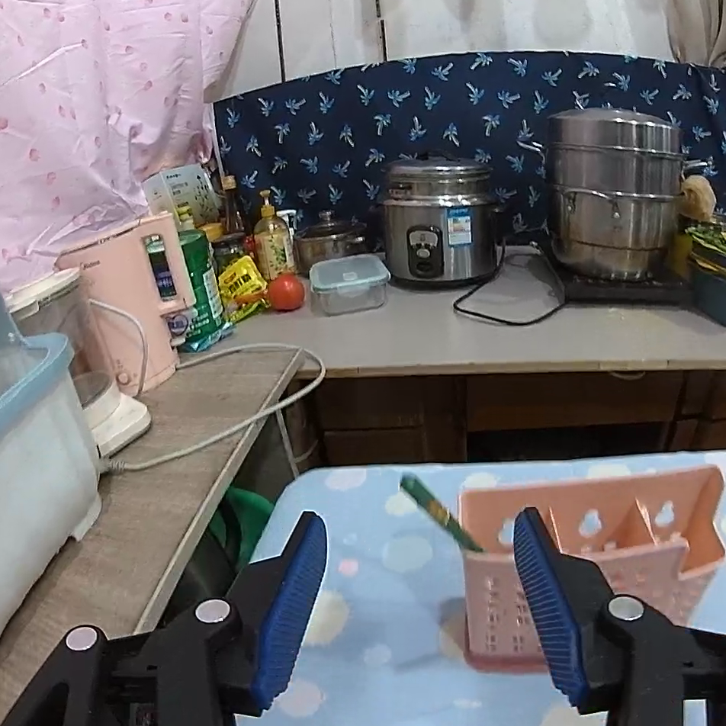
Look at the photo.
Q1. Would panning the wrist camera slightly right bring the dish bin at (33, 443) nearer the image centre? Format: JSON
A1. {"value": "no"}

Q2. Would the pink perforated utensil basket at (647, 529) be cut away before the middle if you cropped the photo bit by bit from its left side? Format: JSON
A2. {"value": "no"}

